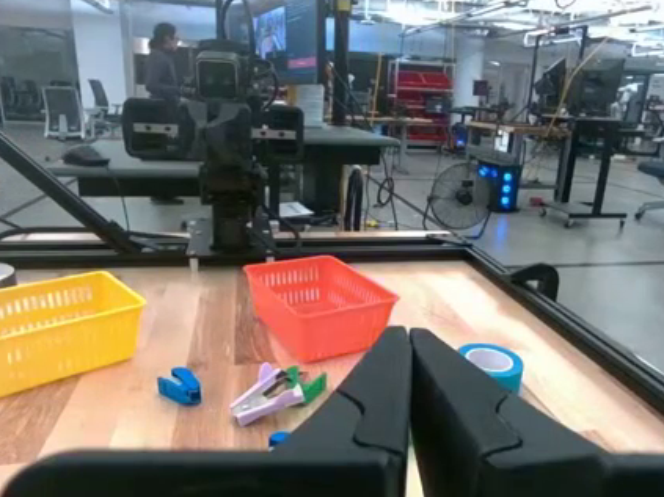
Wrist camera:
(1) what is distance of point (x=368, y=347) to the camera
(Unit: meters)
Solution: 0.51 m
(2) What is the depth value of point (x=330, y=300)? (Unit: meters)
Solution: 0.62 m
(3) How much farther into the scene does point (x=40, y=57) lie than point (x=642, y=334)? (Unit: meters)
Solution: 2.04 m
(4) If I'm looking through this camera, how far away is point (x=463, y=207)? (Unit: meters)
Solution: 4.38 m
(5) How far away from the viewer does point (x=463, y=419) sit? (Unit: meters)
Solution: 0.07 m
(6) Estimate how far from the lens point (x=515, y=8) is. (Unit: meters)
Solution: 4.85 m
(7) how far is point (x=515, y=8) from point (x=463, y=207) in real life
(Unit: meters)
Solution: 2.11 m
